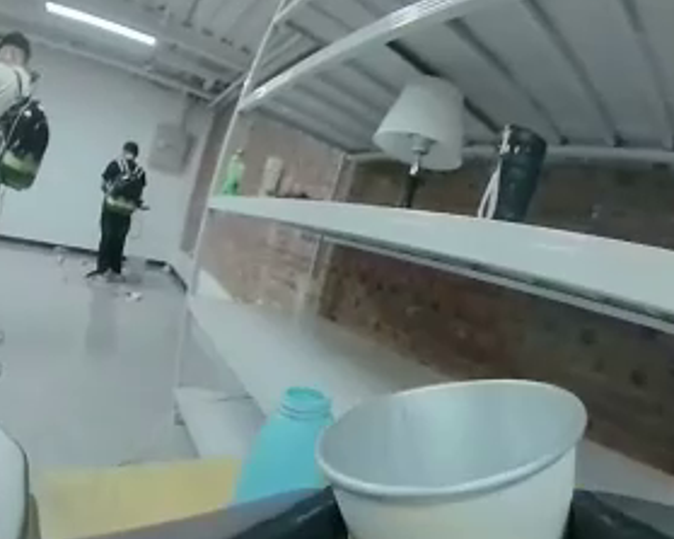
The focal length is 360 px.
[request] depth check: point 283,230 beyond point 513,296? True or false?
[reply] true
[request] What's the z-distance of point 481,296 from the camera? I need it in m. Roughly is fine. Answer in a sentence.
[reply] Point 481,296 sits about 1.1 metres away.
[request] For my depth test, please say which of point 143,151 and point 421,138 is the farther object. Answer in a sentence.
[reply] Point 143,151, it's more distant.
[request] Which object, point 455,298 or point 158,300, has more distance to the camera? Answer in a sentence.
[reply] Point 158,300 is the farther one.
[request] What distance is there between point 513,296 and point 158,300? I need it in m. Roughly is fine. Answer in a sentence.
[reply] It's about 3.6 metres.
[request] In the actual world, point 481,296 is how far from point 421,138? I need it in m. Roughly is fine. Tell me briefly.
[reply] 0.6 metres
